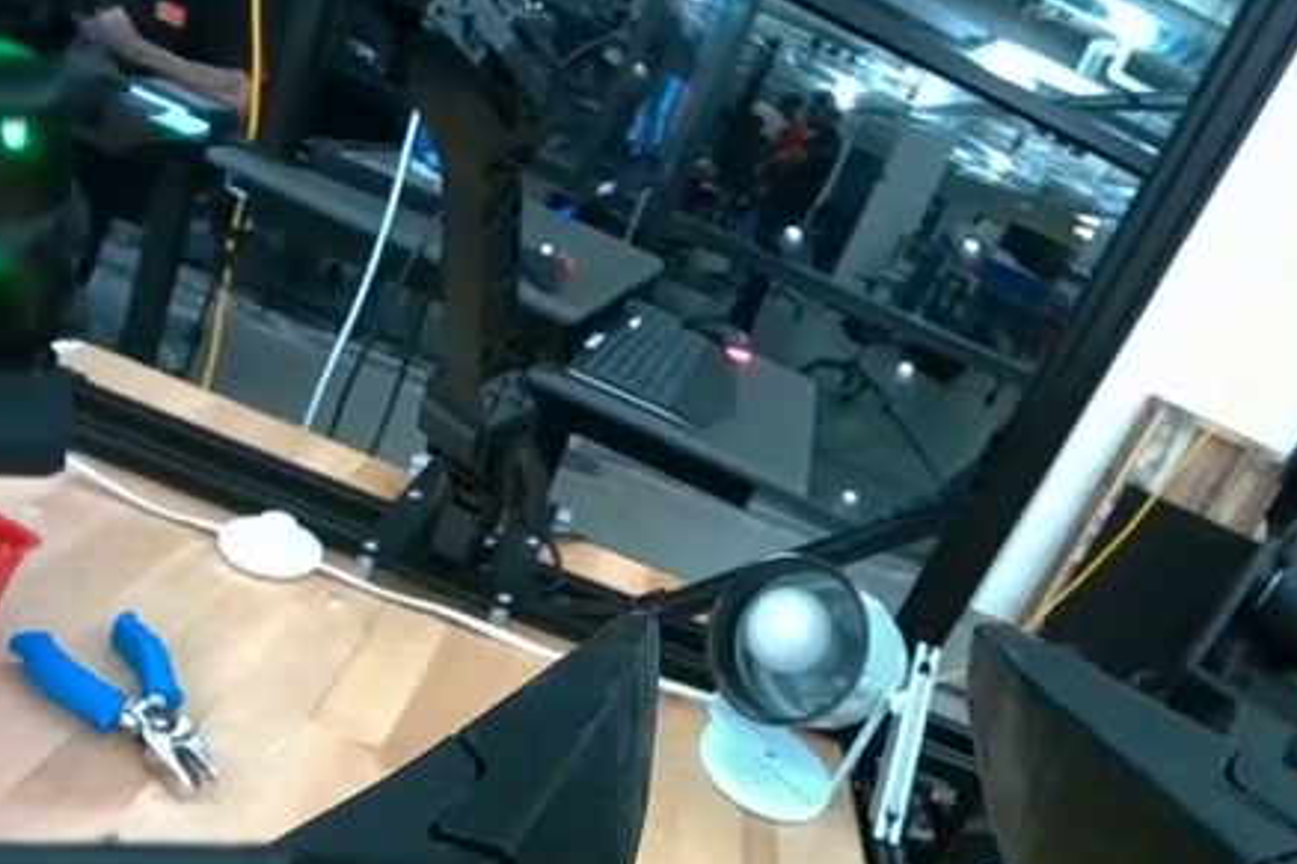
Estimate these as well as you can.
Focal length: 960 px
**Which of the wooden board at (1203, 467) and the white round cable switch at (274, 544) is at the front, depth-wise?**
The white round cable switch is closer to the camera.

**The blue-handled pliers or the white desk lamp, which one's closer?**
The blue-handled pliers.

